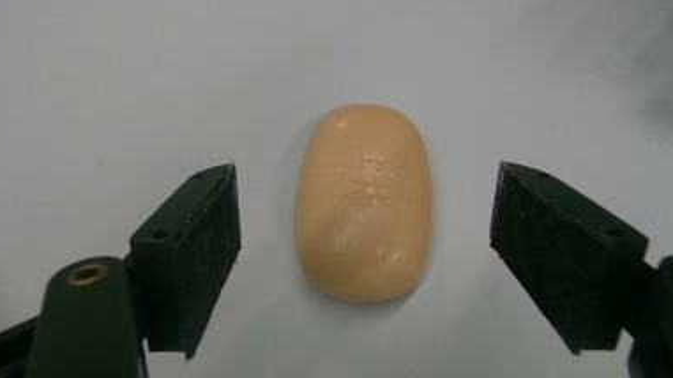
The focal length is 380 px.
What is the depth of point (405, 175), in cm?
16.1
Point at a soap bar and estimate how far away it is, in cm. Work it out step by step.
Pixel: (364, 179)
Endpoints: (362, 105), (362, 301)
Span in the image = 301 - 105 = 196 px
Physical span ≈ 8.7 cm
Distance = focal length · physical span / span in the image = 380 · 8.7 / 196 = 16.9 cm
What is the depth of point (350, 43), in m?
0.229
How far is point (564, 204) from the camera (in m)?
0.077
